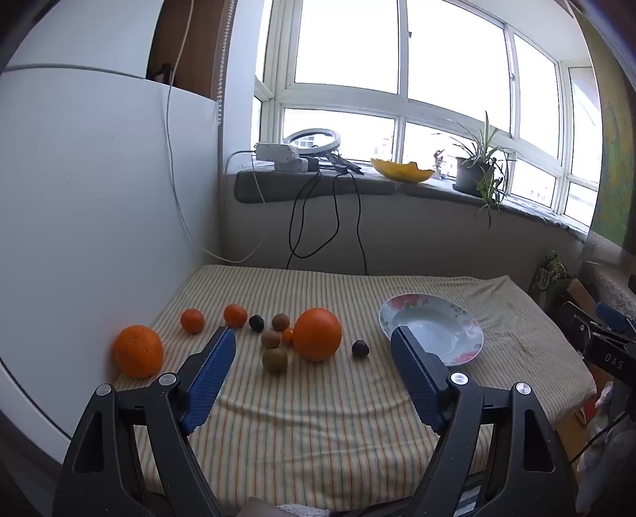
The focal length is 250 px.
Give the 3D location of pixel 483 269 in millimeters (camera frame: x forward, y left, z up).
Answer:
(687, -583, -17)

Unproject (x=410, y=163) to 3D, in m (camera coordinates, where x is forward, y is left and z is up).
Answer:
(0.548, -0.247, 0.256)

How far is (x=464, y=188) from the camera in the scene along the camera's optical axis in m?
0.638

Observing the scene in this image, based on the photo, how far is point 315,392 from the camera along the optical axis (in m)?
0.261

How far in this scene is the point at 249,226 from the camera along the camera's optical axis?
24.84 inches

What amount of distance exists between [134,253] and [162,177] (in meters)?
0.140

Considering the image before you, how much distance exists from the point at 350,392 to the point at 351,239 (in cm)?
44.2

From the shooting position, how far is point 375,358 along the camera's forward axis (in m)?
0.314

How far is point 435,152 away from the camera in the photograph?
115.2 centimetres

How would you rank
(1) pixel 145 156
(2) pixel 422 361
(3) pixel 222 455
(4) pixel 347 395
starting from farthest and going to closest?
(1) pixel 145 156 → (4) pixel 347 395 → (3) pixel 222 455 → (2) pixel 422 361

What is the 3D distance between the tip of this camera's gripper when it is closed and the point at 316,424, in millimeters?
162

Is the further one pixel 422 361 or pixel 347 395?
pixel 347 395

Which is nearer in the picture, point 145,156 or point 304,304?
point 145,156

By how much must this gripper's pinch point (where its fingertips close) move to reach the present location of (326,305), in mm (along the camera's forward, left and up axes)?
(294, -23, -36)

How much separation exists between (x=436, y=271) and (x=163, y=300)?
72.2 cm

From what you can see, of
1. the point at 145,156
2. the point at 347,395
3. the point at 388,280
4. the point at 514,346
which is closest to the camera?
the point at 347,395

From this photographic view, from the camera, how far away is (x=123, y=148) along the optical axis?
22.4 centimetres

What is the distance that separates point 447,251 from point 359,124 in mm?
933

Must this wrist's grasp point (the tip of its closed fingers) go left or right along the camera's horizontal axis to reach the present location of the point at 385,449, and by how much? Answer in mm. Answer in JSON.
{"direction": "right", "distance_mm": 75}

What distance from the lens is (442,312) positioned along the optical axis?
0.383 meters

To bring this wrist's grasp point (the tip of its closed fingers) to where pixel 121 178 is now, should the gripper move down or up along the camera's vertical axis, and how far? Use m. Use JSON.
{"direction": "up", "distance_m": 0.150}

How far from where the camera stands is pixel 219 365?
3.64 inches

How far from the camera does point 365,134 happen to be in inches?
48.24

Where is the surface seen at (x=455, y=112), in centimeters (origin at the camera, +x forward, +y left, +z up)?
(108.5, -86.4, 92.3)

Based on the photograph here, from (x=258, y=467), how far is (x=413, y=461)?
15.4cm

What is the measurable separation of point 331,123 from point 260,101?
0.410 metres

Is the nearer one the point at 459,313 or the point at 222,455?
the point at 222,455
